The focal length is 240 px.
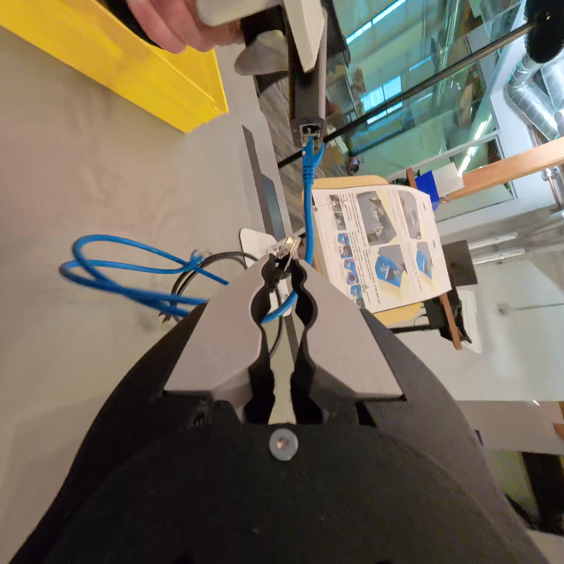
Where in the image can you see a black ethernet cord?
[213, 259]

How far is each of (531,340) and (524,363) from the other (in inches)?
14.46

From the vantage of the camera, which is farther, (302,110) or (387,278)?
(387,278)

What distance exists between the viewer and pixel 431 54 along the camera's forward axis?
449.8cm

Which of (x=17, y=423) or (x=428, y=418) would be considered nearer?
(x=428, y=418)

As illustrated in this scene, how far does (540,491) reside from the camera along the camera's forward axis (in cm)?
489.6

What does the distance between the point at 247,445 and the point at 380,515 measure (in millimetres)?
26

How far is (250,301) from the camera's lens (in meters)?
0.095

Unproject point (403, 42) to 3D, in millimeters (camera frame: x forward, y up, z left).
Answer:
(4764, 4817, -2452)

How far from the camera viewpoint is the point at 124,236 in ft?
1.050

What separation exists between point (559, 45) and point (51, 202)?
223.6 centimetres

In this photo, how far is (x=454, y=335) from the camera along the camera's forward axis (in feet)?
4.865

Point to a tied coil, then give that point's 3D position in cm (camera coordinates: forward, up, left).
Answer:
(122,274), at (30.6, 0.9, 20.7)

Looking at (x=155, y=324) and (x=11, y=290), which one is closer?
(x=11, y=290)

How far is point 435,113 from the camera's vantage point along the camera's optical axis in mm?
4510

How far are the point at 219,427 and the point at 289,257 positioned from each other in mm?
106

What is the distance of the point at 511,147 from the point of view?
3.087 metres

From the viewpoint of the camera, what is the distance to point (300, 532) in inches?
1.53

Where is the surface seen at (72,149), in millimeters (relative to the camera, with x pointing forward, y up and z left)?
(290, 162, 257)
